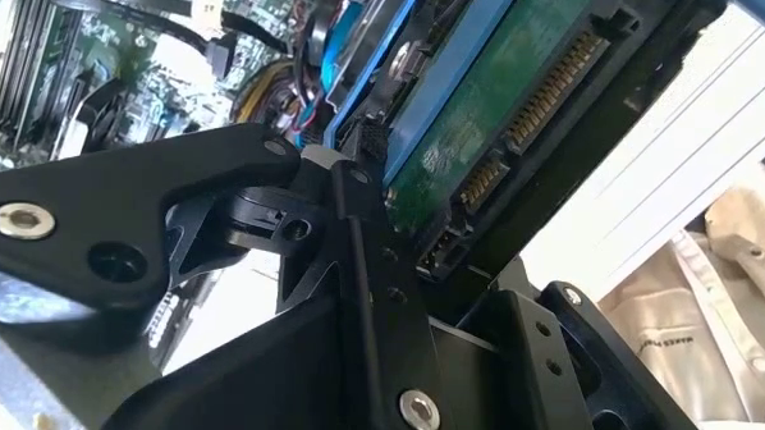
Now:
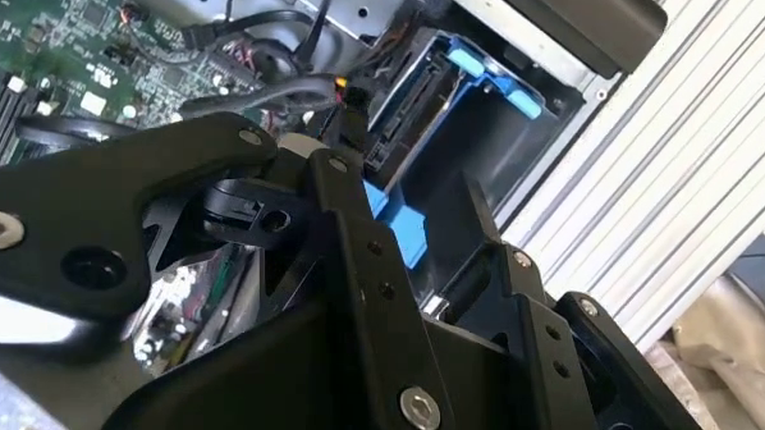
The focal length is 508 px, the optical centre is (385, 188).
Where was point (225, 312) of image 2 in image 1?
hidden
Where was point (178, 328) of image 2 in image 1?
hidden
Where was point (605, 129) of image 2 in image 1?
hidden
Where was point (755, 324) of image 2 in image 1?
out of view
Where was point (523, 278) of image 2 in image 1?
on the gripper
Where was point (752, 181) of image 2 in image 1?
out of view
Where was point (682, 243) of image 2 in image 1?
[720, 127]
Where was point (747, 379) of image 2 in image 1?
out of view
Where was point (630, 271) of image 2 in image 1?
[662, 155]
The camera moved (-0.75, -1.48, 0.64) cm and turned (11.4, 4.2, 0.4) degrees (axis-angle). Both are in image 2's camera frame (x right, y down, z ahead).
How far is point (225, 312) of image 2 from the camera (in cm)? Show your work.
Match in image 1: hidden, so can't triangulate
Estimated depth ≈ 31.9 cm
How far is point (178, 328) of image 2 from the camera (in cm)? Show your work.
Match in image 1: hidden, so can't triangulate
Estimated depth ≈ 38.8 cm
